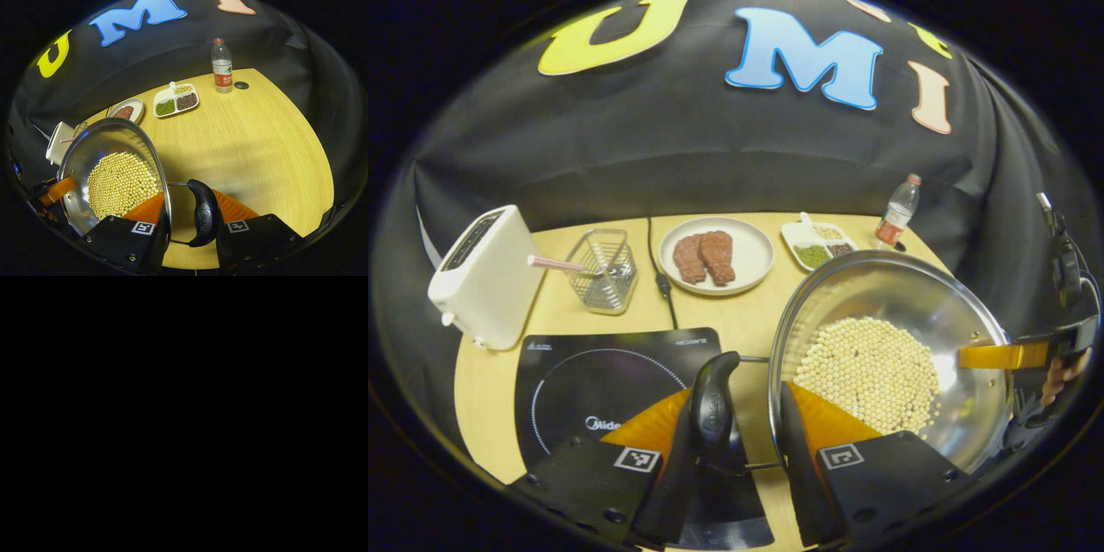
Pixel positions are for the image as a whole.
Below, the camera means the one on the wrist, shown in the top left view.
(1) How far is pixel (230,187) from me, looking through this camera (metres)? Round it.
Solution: 0.22
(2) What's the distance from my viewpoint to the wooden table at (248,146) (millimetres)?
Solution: 253
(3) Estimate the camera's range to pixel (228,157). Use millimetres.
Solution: 254
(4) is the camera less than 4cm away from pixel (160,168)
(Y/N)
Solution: N.
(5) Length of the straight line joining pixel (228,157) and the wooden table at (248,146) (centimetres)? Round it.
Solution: 6
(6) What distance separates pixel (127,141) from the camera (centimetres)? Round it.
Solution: 18
